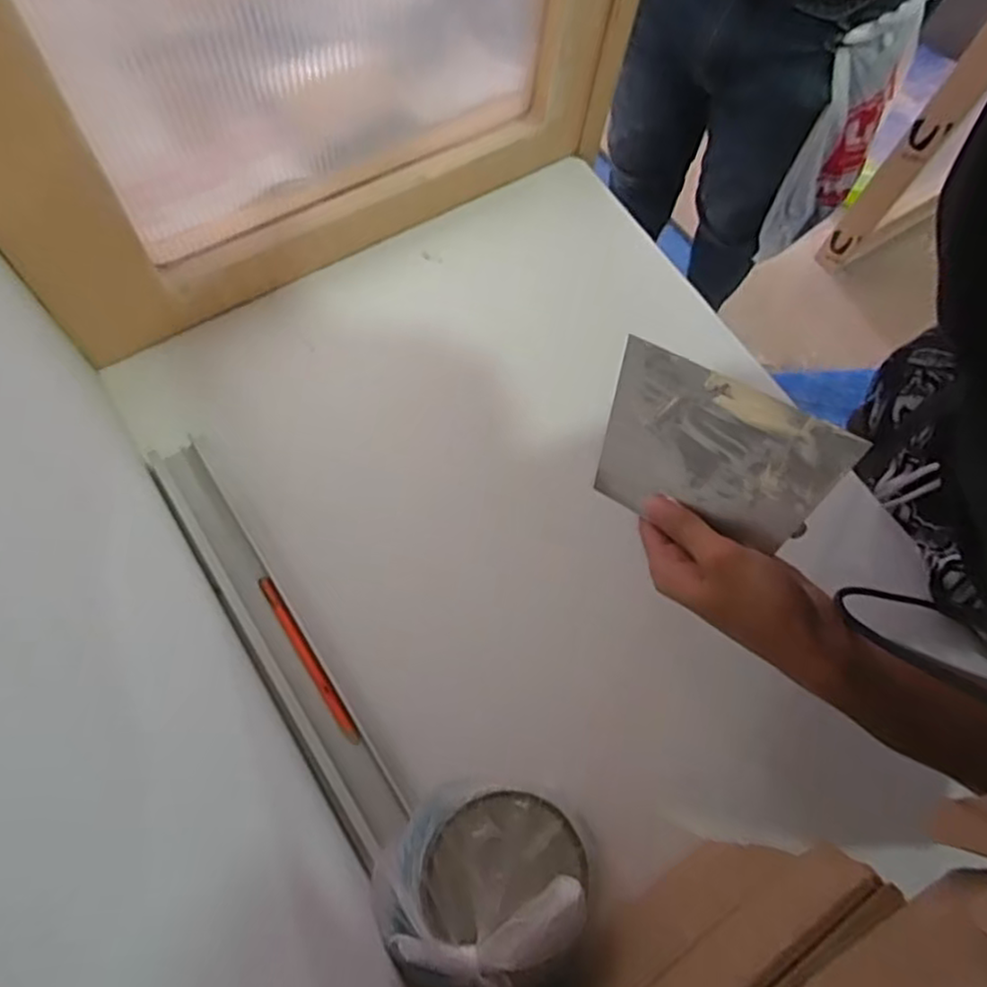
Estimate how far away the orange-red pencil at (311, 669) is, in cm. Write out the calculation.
Opposite edges: (261, 577), (357, 743)
Real span across the line of sight ≈ 13.6 cm
Span in pixels = √((357 − 261)² + (743 − 577)²) = 192 px
Focal length ≈ 710 px
Depth = focal length × real span / span in pixels = 710 × 13.6 / 192 = 50.3 cm
